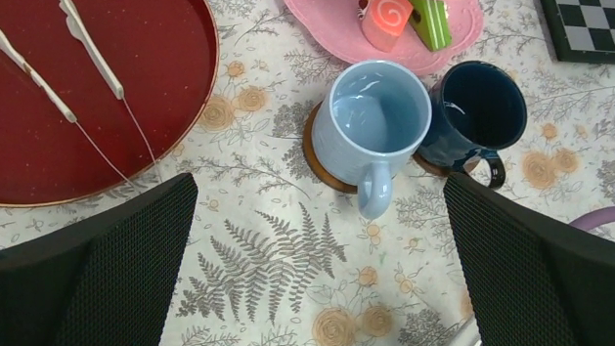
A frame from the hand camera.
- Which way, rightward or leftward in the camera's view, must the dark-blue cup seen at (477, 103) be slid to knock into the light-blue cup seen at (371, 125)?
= leftward
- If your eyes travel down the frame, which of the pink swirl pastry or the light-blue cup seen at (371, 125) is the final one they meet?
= the light-blue cup
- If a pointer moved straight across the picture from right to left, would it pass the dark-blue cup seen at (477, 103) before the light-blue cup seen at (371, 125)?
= yes
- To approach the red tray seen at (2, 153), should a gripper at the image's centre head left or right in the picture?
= left
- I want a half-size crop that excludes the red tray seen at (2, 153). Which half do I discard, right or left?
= left
